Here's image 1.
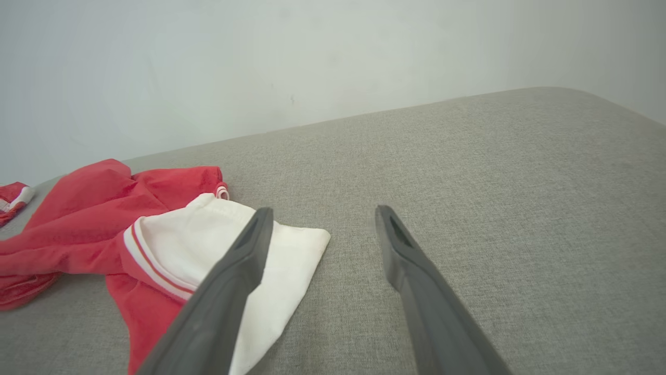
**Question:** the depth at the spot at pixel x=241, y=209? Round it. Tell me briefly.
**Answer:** 20 cm.

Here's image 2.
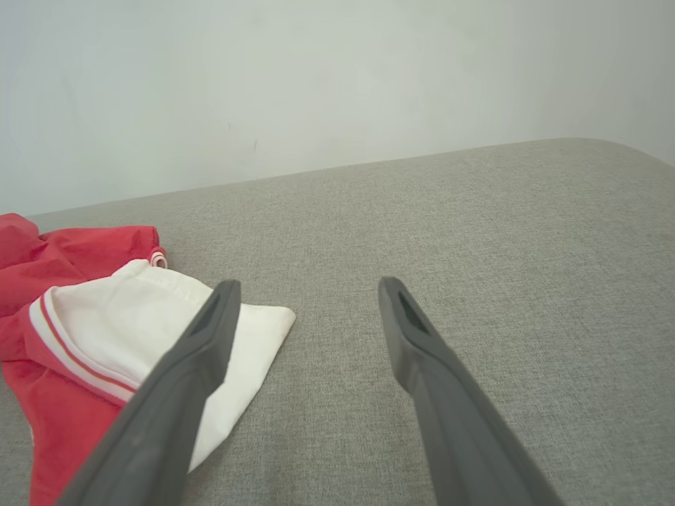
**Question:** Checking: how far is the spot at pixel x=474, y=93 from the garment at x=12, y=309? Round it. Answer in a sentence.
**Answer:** I'd say 62 cm.

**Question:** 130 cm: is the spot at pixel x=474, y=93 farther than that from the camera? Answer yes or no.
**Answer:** no

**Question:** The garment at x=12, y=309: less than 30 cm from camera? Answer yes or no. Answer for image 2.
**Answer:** yes

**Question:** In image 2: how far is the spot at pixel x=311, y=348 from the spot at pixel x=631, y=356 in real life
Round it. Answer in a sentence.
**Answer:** The distance is about 17 cm.

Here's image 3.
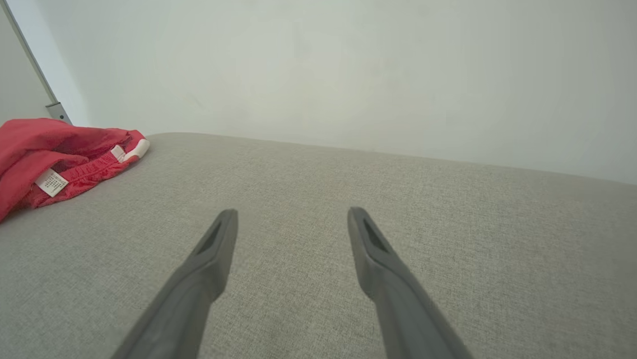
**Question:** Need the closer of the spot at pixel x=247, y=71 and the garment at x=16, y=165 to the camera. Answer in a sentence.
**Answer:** The garment at x=16, y=165 is in front.

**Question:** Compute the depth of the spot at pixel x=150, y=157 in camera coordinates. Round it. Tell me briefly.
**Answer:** 44 cm, roughly.

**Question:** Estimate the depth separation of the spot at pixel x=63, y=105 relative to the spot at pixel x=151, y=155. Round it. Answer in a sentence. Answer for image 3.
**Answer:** The gap is 51 cm.

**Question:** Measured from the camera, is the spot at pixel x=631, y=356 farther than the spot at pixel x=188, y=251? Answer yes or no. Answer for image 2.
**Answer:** no

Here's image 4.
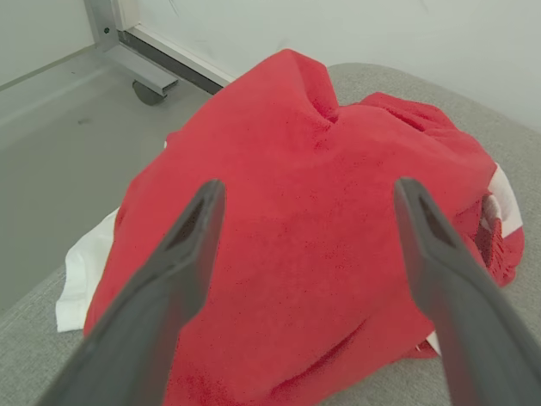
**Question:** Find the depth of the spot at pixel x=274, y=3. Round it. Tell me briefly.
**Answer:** 66 cm, roughly.

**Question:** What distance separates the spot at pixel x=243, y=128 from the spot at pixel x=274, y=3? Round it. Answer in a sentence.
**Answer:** The distance is about 53 cm.

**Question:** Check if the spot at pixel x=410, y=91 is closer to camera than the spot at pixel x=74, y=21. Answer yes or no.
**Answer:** yes

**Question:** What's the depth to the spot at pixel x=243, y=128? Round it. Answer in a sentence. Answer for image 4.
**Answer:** The camera is 22 cm from the spot at pixel x=243, y=128.

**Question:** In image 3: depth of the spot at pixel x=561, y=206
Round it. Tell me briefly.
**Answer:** Around 25 cm.

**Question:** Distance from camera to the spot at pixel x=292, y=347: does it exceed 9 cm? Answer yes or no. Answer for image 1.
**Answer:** yes

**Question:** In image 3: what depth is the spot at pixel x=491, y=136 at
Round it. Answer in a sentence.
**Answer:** The depth is 48 cm.

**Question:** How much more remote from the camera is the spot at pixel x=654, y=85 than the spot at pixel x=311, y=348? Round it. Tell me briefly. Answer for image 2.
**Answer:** Just about 35 cm.

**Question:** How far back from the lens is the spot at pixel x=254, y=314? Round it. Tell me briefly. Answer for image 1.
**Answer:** 16 cm or so.

